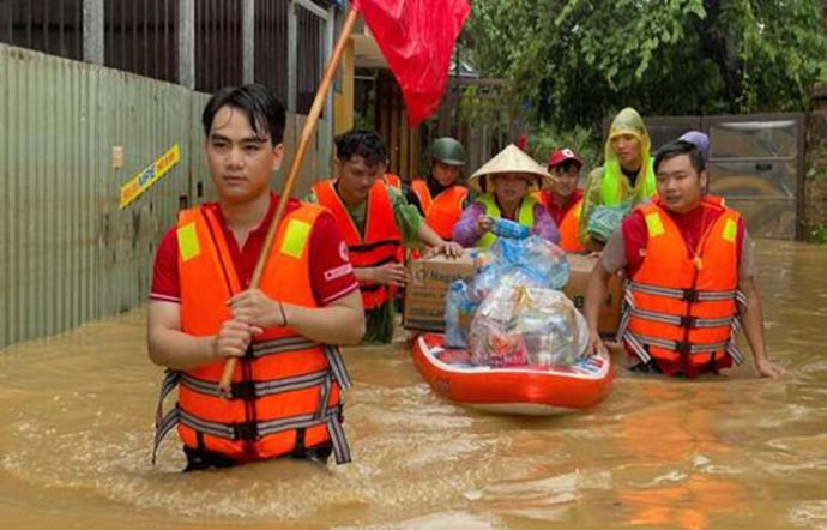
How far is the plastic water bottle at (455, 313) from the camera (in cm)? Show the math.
Opposite edges: (456, 279), (455, 347)
Physical span ≈ 39.2 cm
Apparent span = sqrt((456 - 455)^2 + (347 - 279)^2) = 68 px
Focal length ≈ 1170 px
Distance = focal length * physical span / apparent span = 1170 * 39.2 / 68 = 674.5 cm
